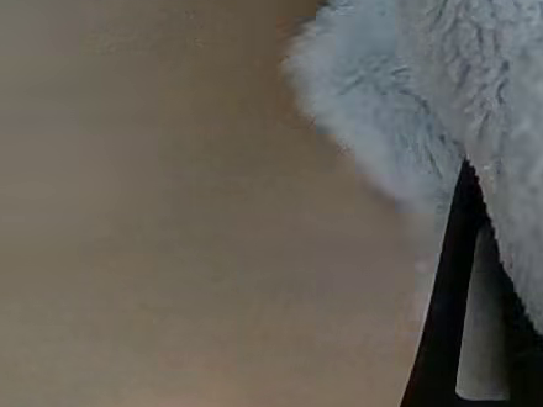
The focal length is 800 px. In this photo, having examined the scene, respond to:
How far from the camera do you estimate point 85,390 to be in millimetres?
186

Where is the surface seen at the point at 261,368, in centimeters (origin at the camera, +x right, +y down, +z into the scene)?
(-0.1, 3.7, 18.5)

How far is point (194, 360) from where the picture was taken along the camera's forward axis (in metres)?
0.184

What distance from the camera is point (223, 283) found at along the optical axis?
17.8cm

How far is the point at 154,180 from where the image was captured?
0.170 m

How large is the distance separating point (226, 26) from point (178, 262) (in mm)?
50

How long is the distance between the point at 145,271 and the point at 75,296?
14 mm

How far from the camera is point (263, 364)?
0.185 meters

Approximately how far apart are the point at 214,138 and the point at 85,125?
0.023 m

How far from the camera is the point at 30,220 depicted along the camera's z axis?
0.565 feet

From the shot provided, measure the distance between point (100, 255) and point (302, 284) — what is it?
41 mm

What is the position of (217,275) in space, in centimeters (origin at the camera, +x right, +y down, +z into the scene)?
(-1.0, 1.5, 17.7)

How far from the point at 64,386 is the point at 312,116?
7.8 cm

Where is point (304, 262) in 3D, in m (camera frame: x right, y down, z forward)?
(0.008, 0.013, 0.177)

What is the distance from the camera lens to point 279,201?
172 millimetres

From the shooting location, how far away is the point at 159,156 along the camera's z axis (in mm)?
169

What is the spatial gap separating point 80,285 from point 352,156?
6.1 cm

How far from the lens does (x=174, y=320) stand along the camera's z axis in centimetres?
18.1
